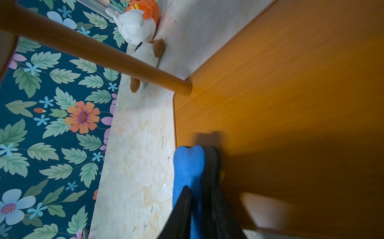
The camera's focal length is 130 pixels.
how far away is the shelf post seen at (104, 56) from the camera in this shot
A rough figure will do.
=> approx. 10 cm
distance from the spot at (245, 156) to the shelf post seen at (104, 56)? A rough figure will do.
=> approx. 12 cm
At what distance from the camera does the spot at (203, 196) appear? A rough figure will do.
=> approx. 8 cm
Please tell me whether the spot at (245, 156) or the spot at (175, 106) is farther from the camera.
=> the spot at (175, 106)
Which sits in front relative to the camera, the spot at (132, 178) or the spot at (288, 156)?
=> the spot at (288, 156)
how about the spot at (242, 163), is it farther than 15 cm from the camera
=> no
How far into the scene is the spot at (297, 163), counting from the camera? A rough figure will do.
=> approx. 7 cm
